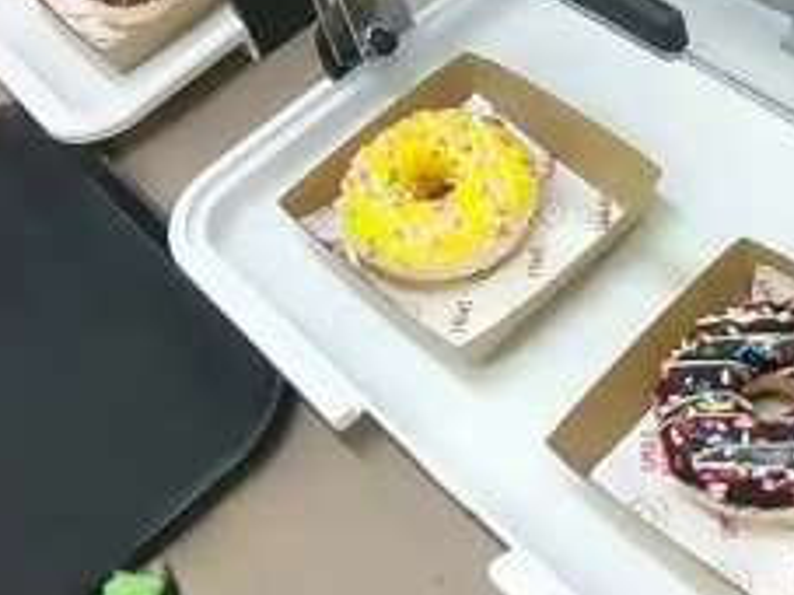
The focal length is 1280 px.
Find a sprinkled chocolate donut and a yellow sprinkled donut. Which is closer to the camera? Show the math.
Sprinkled chocolate donut: at (778, 386), depth ~ 46.1 cm
Yellow sprinkled donut: at (438, 197), depth ~ 57.2 cm
Comparison: 46.1 < 57.2
Closer to the camera: sprinkled chocolate donut
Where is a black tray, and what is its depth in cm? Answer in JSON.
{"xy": [57, 432], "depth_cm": 59.9}
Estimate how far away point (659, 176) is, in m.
0.54
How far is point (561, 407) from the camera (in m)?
0.52
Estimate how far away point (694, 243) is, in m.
0.54
